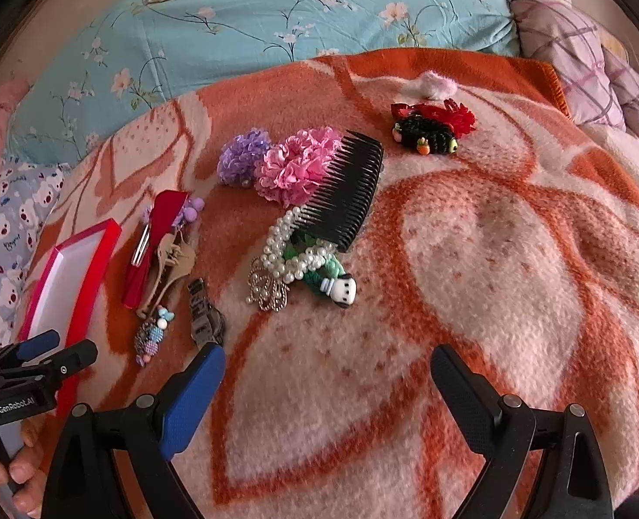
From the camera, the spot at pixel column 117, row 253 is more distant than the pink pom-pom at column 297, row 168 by 3 in.
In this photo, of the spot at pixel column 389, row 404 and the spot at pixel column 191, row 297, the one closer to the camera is the spot at pixel column 389, row 404.
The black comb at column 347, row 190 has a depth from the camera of 8 in.
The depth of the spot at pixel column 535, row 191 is 7 in.
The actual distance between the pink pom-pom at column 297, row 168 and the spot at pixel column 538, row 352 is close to 9 in.
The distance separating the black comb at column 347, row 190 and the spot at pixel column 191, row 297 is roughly 6 in.
